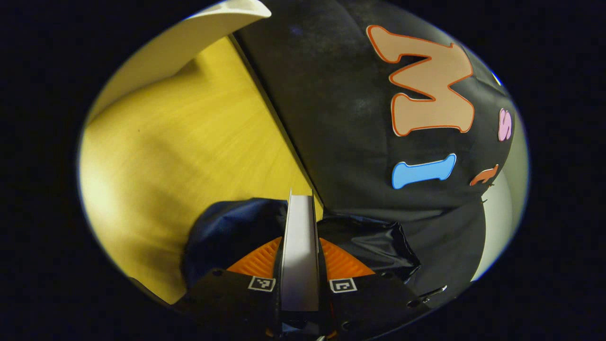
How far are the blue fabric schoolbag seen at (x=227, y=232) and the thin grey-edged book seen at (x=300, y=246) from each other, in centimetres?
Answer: approx 10.0 cm
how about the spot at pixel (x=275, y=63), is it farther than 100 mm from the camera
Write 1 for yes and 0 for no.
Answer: 1
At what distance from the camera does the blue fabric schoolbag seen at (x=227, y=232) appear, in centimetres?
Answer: 16.4 cm, roughly.
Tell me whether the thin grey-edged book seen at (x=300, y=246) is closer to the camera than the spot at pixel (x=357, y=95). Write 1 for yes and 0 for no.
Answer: 1
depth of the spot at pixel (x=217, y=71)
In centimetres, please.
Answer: 21.9 cm.
